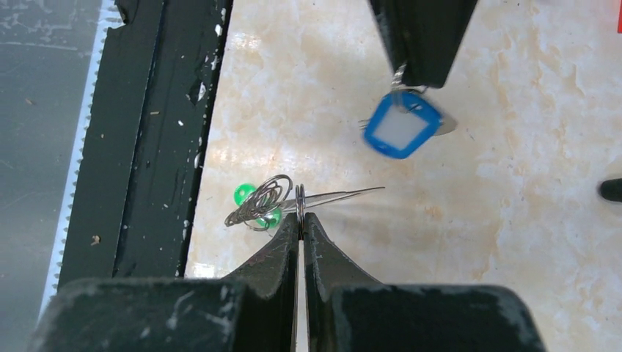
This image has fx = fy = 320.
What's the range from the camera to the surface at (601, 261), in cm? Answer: I'd say 24.9 centimetres.
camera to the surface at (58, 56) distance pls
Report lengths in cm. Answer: It's about 31.2 centimetres away.
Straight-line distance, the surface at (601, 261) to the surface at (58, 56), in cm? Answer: The distance is about 52.1 centimetres.
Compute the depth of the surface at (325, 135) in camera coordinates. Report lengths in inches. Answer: Estimated at 11.1 inches.
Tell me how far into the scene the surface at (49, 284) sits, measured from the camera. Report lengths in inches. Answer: 11.7 inches from the camera.
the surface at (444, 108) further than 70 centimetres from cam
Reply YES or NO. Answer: NO
